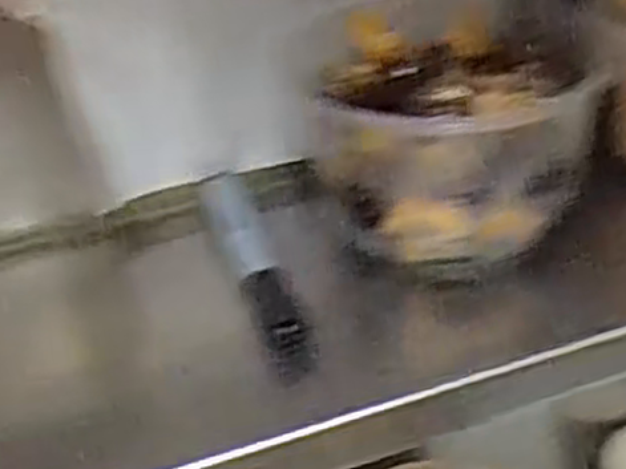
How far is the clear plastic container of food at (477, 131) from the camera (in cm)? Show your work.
Opposite edges: (308, 123), (596, 123)
Physical size parallel to the image plane ≈ 12.3 cm
Apparent size = 596 − 308 = 288 px
Focal length ≈ 1020 px
Depth = focal length × physical size ÷ apparent size = 1020 × 12.3 ÷ 288 = 43.6 cm
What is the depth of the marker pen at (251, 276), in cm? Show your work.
Opposite edges: (214, 174), (303, 375)
Physical size parallel to the image plane ≈ 9.3 cm
Apparent size = √((303 − 214)² + (375 − 174)²) = 220 px
Depth = focal length × physical size ÷ apparent size = 1020 × 9.3 ÷ 220 = 43.1 cm
